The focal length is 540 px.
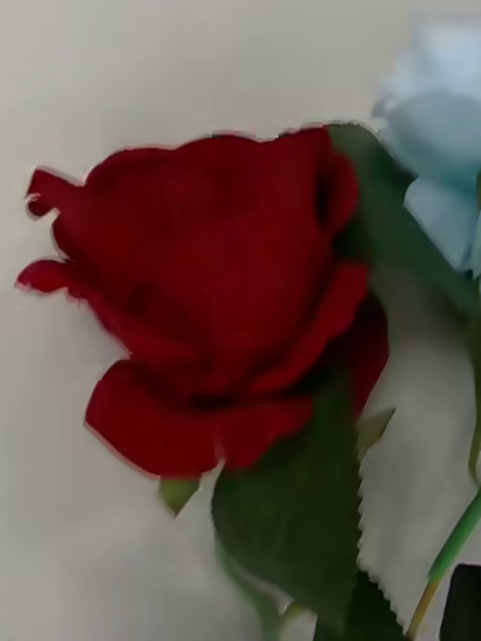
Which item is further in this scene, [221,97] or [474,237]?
[221,97]

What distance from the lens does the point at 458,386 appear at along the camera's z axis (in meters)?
0.186

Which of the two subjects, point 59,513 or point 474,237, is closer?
point 474,237

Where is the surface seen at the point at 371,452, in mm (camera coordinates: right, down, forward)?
(43, 44, 182)

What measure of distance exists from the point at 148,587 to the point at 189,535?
2.2cm

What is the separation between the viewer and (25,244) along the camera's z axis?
0.551ft

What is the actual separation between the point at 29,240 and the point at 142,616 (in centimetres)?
12.7

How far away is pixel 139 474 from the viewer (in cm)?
17.4

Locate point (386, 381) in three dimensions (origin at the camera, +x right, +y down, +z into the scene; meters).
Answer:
(0.048, 0.020, 0.183)

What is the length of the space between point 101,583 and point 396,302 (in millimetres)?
133

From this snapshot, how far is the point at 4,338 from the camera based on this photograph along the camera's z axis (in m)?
0.168

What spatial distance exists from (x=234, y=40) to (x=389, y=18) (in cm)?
5.3

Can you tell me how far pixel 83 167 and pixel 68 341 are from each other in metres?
0.056

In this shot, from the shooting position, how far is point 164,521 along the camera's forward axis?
0.574ft

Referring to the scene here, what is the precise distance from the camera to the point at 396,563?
184 mm

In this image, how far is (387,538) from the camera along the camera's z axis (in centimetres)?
18.4

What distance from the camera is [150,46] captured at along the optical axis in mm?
172

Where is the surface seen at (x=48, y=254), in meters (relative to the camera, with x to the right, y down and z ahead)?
(-0.061, -0.021, 0.168)

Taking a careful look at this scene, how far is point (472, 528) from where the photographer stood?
18.7 cm

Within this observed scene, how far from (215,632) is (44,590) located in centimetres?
5.7
